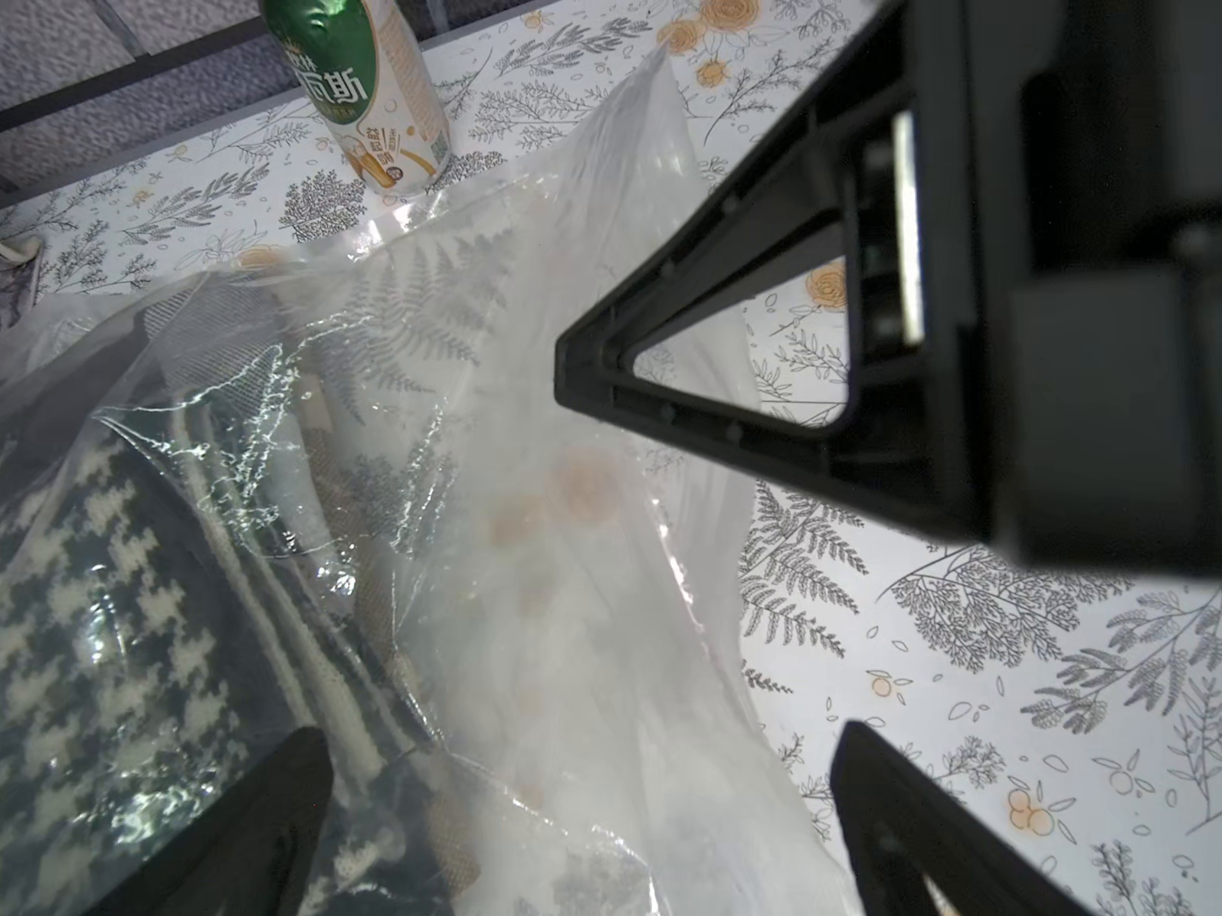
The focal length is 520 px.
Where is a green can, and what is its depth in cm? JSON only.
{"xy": [348, 43], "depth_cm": 24.1}
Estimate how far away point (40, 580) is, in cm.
17.7
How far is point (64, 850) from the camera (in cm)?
15.7
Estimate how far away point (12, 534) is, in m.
0.18
